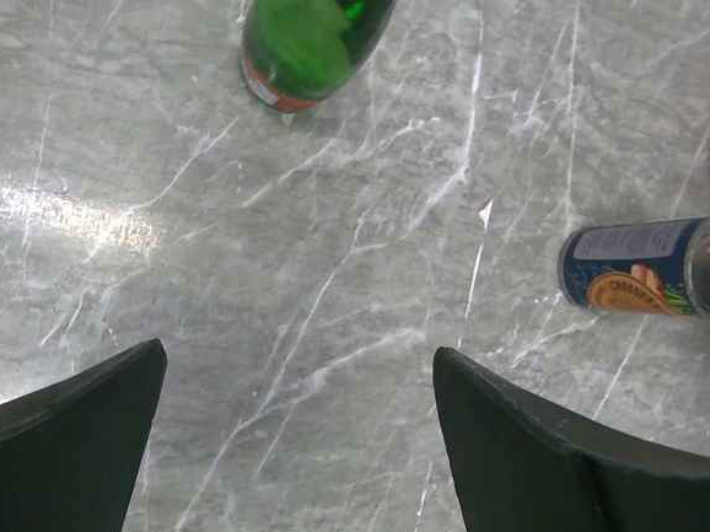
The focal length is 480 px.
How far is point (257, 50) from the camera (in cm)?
26.3
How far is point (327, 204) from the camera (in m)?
0.339
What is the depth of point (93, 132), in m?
0.285
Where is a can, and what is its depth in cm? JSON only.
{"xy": [638, 267], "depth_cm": 34.7}
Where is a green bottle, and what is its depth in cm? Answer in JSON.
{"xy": [305, 46], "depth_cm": 24.2}
